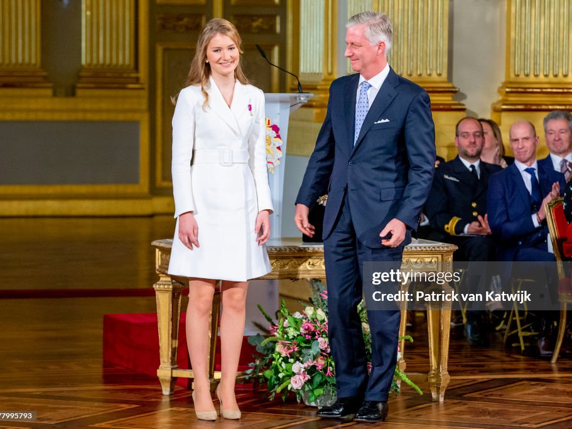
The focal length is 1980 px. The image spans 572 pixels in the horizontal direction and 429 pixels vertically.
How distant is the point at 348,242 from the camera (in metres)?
7.74

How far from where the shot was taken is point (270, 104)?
30.0 feet

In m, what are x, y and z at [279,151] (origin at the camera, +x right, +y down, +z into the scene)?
(-0.03, -0.29, 9.18)

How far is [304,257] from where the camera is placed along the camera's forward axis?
8.66 m

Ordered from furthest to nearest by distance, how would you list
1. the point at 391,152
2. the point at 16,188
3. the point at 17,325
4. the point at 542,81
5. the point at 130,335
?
1. the point at 16,188
2. the point at 542,81
3. the point at 17,325
4. the point at 130,335
5. the point at 391,152

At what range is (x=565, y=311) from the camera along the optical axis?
35.2 ft

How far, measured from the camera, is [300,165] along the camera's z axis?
14.0 meters

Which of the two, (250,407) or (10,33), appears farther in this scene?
(10,33)

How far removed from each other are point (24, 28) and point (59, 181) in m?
2.09

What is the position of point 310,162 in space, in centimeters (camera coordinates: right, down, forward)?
(10, -21, 801)

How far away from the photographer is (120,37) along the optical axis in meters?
26.9

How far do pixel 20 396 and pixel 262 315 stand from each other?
1.79 meters

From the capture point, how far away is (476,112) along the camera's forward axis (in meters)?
14.9

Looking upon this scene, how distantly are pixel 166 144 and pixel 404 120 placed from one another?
2029 cm

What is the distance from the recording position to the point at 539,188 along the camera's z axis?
1201 centimetres

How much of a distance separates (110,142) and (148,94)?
1.07 meters

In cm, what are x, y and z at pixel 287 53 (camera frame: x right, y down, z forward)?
(2, -223, 2742)

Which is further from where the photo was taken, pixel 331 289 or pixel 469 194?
pixel 469 194

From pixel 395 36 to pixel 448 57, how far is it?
21.1 inches

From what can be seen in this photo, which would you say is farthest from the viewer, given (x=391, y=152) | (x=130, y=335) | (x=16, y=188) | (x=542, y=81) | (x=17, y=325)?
(x=16, y=188)

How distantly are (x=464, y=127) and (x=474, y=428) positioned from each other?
5.01m

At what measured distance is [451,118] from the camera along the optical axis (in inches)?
567

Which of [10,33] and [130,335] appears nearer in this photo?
[130,335]
